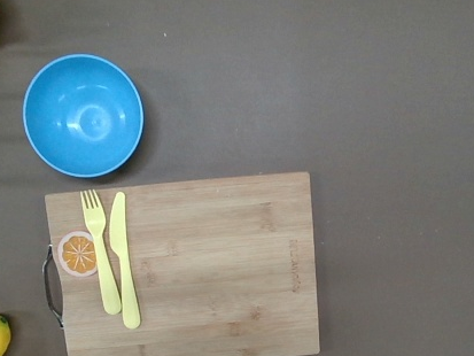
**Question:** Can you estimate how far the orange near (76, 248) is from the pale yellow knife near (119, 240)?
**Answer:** 0.055m.

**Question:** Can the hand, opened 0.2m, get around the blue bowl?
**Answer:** Yes.

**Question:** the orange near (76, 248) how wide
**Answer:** 0.045m.

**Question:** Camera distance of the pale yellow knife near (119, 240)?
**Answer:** 0.553m.

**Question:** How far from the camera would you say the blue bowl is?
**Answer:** 0.534m.

